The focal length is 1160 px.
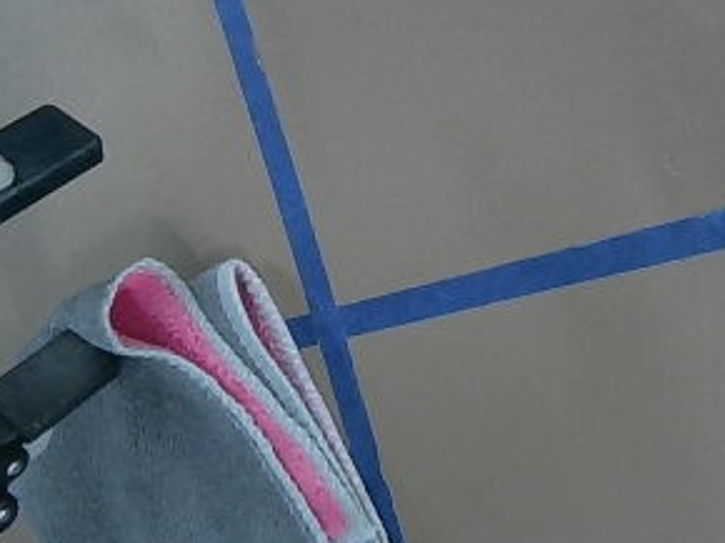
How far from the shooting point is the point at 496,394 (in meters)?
0.329

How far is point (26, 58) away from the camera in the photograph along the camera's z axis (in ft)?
1.309

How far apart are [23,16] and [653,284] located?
0.232 meters

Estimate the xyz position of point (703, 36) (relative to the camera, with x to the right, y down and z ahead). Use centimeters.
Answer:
(8.5, -5.9, 28.3)

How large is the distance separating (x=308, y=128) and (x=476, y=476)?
0.113 m

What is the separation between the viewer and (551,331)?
0.317m

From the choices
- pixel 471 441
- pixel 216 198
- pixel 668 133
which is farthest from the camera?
pixel 216 198

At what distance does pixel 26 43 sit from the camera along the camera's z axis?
398 millimetres

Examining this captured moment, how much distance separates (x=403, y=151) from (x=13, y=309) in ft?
0.560

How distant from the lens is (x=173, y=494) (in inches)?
14.69

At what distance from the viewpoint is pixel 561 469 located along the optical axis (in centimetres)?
32.2

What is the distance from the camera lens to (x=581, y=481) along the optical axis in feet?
1.050

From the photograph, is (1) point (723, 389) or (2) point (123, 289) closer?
(1) point (723, 389)

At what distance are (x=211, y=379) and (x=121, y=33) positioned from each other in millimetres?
116

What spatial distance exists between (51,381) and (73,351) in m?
0.011

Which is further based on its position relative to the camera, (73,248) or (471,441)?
(73,248)

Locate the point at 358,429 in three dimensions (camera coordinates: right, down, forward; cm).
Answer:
(-0.1, 4.7, 35.3)

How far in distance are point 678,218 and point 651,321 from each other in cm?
2.8

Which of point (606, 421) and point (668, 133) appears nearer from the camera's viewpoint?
point (668, 133)

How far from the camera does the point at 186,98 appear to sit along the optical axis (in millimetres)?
367

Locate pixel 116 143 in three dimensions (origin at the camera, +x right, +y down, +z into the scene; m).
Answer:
(-0.081, -0.042, 0.385)

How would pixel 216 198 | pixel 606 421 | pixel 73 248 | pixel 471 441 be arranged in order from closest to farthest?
pixel 606 421, pixel 471 441, pixel 216 198, pixel 73 248

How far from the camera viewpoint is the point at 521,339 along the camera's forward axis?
32.2 cm
